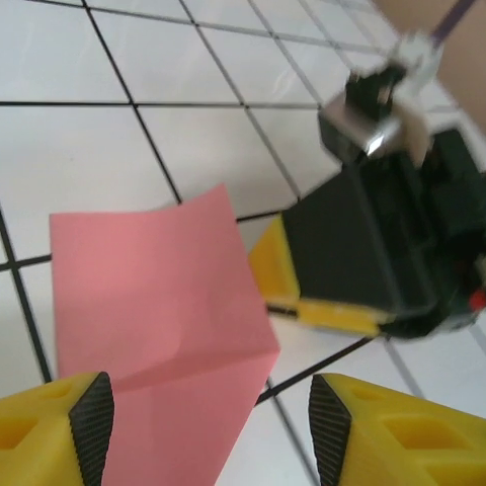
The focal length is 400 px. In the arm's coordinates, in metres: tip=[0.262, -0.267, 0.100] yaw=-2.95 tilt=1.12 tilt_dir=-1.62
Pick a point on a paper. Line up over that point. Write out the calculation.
Paper: pixel (161, 309)
Going straight down, the gripper lands at: (109, 444)
Offset right in the image ≈ 0.017 m
Offset up in the image ≈ 0.063 m
Image right, in the arm's axes = (cos(yaw), sin(yaw)) = (cos(-2.95), sin(-2.95)) = (-0.982, -0.190)
Image up, in the arm's axes = (-sin(yaw), cos(yaw)) = (0.190, -0.982)
Move = offset right × image right + offset up × image up = 0.017 × (-0.982, -0.190) + 0.063 × (0.190, -0.982) = (-0.005, -0.065) m
Target = tip + move = (0.262, -0.267) + (-0.005, -0.065) = (0.257, -0.332) m
Length of the move = √((-0.005)² + (-0.065)²) = 0.065 m
Lined up to begin with (within 0.02 m)? 0.065 ≥ 0.02, so no
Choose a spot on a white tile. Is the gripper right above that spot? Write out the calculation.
White tile: pixel (58, 159)
Going straight down, the gripper lands at: (109, 444)
Offset right in the image ≈ -0.049 m
Offset up in the image ≈ 0.140 m
Image right, in the arm's axes = (cos(yaw), sin(yaw)) = (cos(-2.95), sin(-2.95)) = (-0.982, -0.190)
Image up, in the arm's axes = (-sin(yaw), cos(yaw)) = (0.190, -0.982)
Move = offset right × image right + offset up × image up = -0.049 × (-0.982, -0.190) + 0.140 × (0.190, -0.982) = (0.075, -0.128) m
Target = tip + move = (0.262, -0.267) + (0.075, -0.128) = (0.337, -0.395) m
Length of the move = √(0.075² + (-0.128)²) = 0.148 m
Lined up (within 0.02 m)? 0.148 ≥ 0.02, so no
